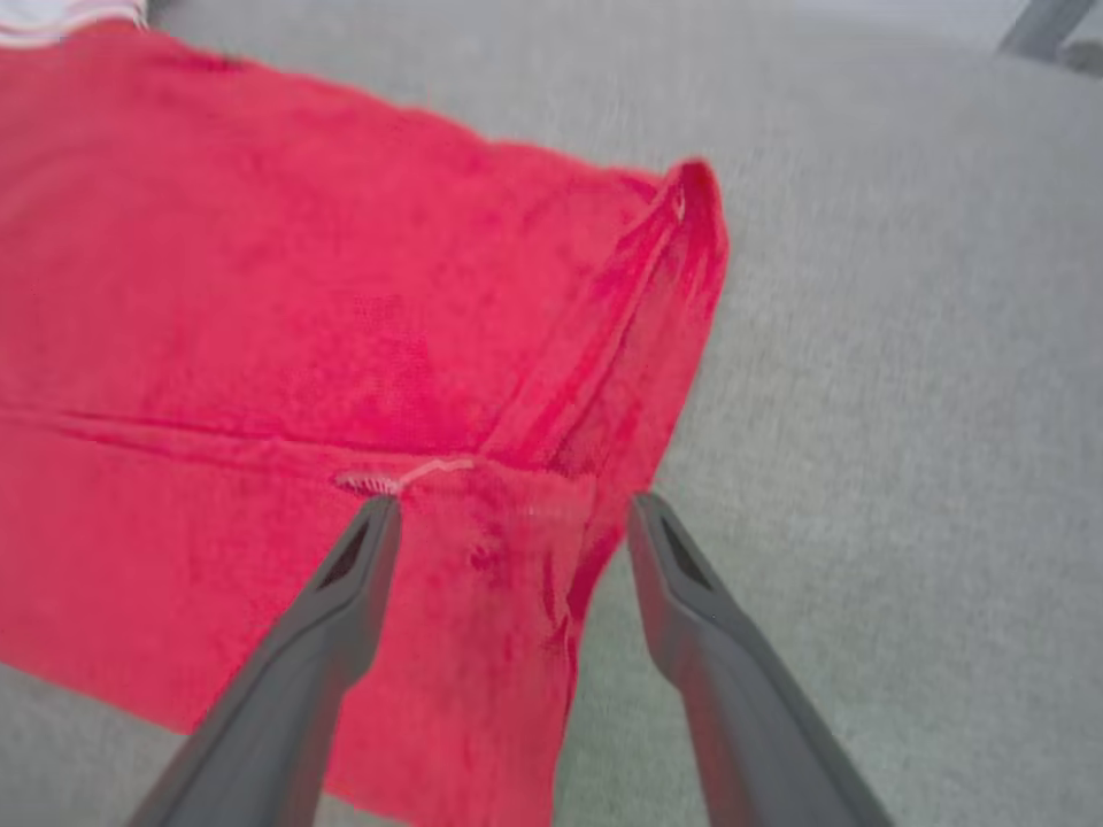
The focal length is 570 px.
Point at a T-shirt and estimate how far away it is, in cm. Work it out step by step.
Pixel: (168, 287)
Edges: (98, 698), (276, 70)
Apparent span = sqrt((276 - 98)^2 + (698 - 70)^2) = 653 px
Real span ≈ 24.3 cm
Distance from the camera = focal length * real span / apparent span = 570 * 24.3 / 653 = 21.2 cm
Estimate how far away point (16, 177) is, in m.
0.230
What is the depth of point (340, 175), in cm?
21.8
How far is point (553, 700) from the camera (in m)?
0.159
